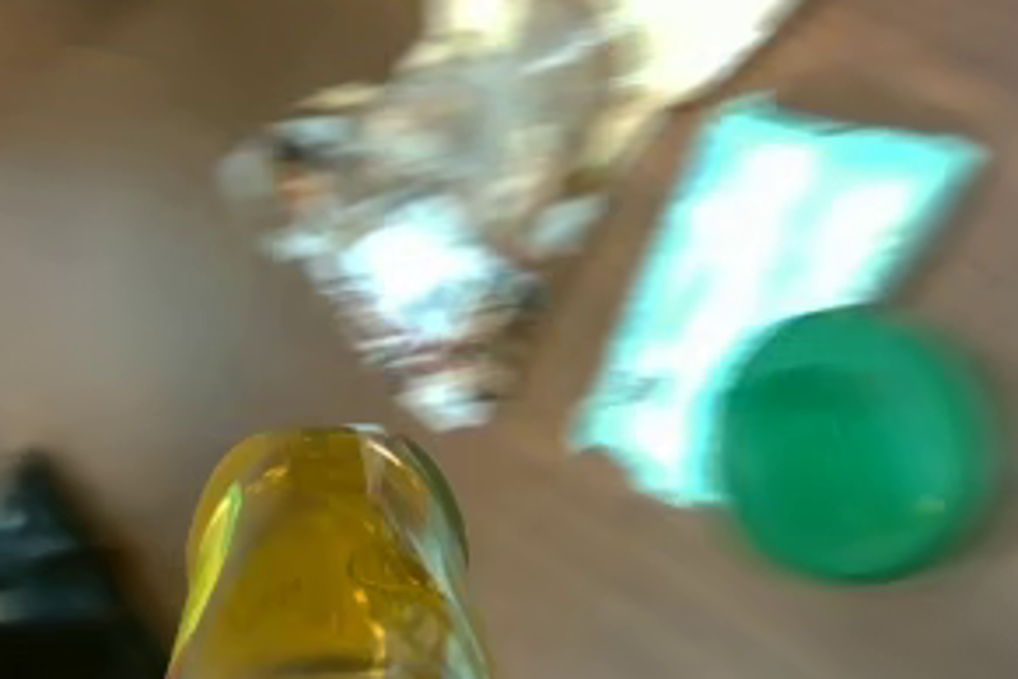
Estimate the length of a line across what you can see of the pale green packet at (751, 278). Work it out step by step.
Physical size ≈ 12.3 cm
Edge pixels: (624, 463), (857, 126)
Size in the image = √((857 − 624)² + (463 − 126)²) = 410 px
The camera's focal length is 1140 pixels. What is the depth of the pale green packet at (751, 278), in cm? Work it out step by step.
Depth = focal length × physical size ÷ size in the image = 1140 × 12.3 ÷ 410 = 34.2 cm
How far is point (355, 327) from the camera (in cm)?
48.2
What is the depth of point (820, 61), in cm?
35.6
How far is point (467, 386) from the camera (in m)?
0.420
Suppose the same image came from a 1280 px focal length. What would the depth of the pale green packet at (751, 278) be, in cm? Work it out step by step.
Depth = focal length × physical size ÷ size in the image = 1280 × 12.3 ÷ 410 = 38.4 cm
